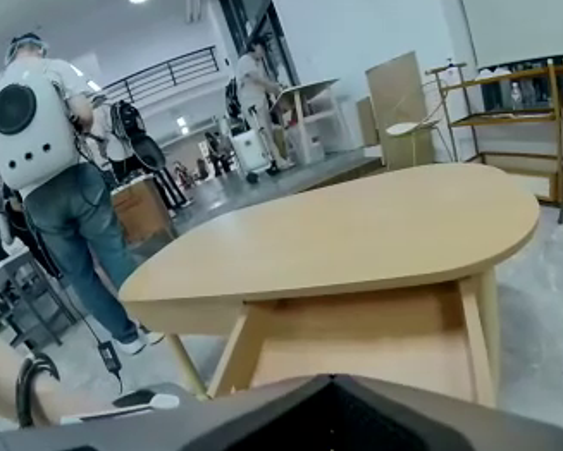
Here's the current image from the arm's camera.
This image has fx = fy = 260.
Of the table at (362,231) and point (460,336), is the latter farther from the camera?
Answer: no
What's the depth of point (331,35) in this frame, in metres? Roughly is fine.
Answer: 2.40 m.
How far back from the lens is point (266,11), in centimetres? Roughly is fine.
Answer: 382 cm or so.
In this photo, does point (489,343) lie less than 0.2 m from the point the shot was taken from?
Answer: no
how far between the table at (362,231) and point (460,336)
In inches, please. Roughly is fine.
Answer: Just about 9 in.
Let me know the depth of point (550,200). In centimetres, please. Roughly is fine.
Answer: I'd say 86 cm.
